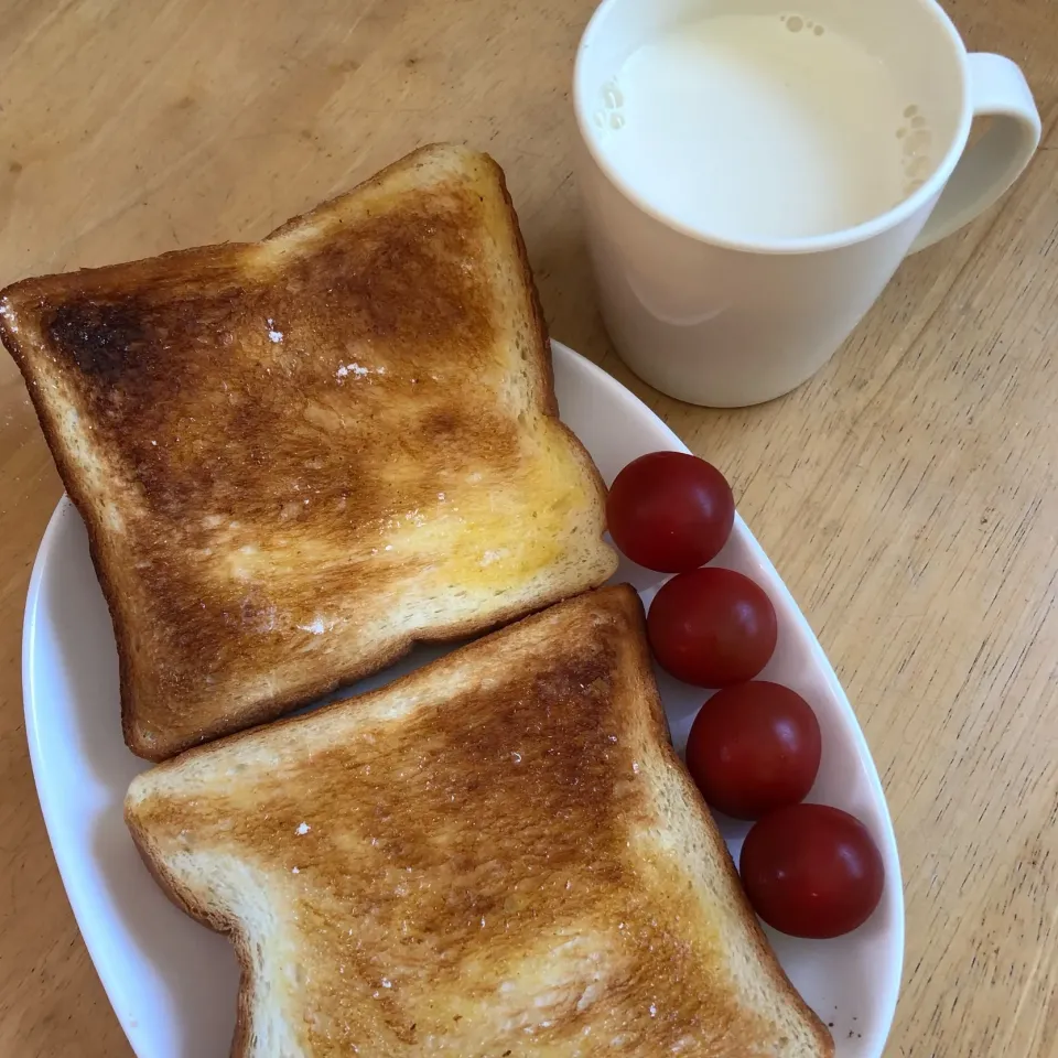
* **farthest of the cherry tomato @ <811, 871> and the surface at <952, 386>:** surface at <952, 386>
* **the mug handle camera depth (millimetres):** 327
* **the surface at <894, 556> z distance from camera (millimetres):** 360
